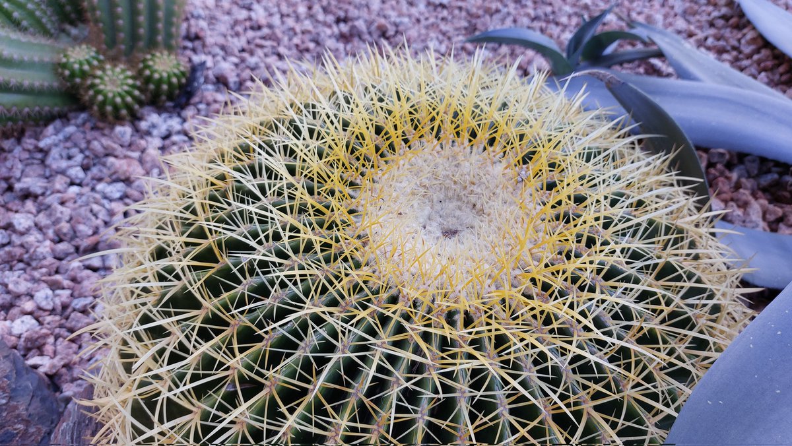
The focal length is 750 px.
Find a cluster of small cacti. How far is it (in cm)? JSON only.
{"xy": [120, 81], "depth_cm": 83.4}
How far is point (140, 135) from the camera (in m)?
0.850
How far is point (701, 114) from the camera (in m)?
0.759
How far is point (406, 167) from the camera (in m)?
0.540
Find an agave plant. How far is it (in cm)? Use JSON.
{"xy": [577, 46], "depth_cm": 88.8}
